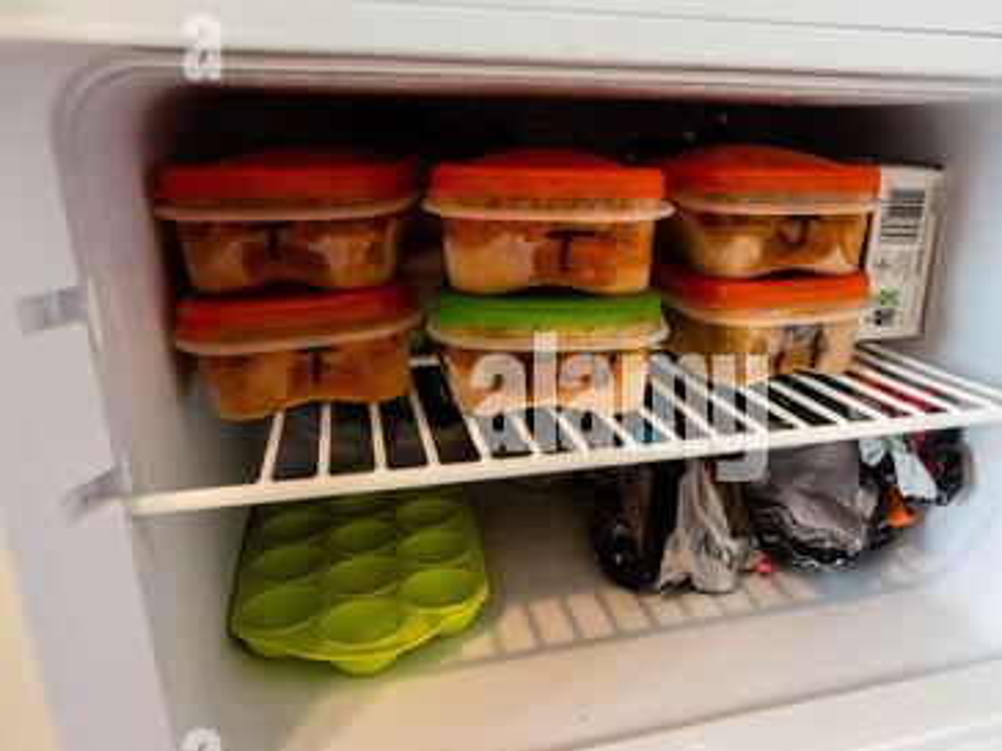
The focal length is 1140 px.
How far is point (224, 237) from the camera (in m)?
0.663
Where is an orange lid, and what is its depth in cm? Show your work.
Pixel: (293, 174)
Opposite edges: (158, 180), (417, 169)
Apparent span = √((417 − 158)² + (180 − 169)²) = 259 px
Physical span ≈ 14.9 cm
Depth = focal length × physical span / apparent span = 1140 × 14.9 / 259 = 65.6 cm
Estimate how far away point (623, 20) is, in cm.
50.6
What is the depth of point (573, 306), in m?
0.696
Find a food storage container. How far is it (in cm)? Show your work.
Pixel: (290, 218)
Opposite edges: (158, 215), (406, 213)
Apparent span = √((406 − 158)² + (215 − 213)²) = 248 px
Physical span ≈ 14.5 cm
Depth = focal length × physical span / apparent span = 1140 × 14.5 / 248 = 66.7 cm
